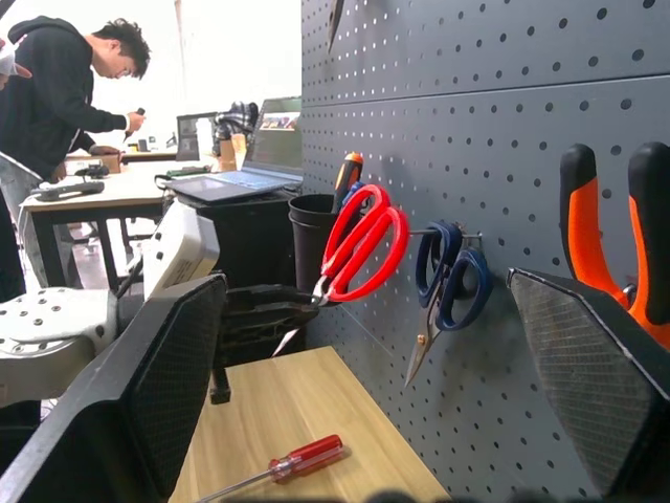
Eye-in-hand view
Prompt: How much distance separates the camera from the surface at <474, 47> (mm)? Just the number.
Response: 305

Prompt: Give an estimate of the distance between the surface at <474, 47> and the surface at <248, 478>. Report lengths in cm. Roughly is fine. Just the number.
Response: 46

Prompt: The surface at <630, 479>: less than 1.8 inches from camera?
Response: No.

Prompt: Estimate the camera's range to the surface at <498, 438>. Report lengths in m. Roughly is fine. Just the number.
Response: 0.33

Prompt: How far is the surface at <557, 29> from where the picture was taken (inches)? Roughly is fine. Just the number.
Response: 10

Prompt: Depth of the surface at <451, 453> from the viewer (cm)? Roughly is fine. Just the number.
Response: 40

